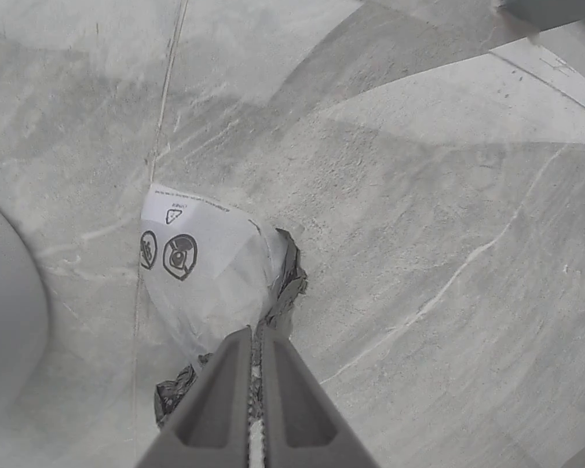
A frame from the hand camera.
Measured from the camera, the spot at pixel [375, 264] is 24.7 cm away.
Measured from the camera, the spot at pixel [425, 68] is 20.5 cm away.
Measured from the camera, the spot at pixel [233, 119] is 18.6 cm away.
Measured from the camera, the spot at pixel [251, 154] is 19.7 cm away.
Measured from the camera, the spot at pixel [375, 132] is 21.2 cm away.
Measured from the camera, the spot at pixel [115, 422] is 24.5 cm away.
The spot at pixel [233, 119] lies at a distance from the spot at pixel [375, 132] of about 10.4 cm.
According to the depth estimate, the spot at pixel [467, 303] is 28.8 cm from the camera.
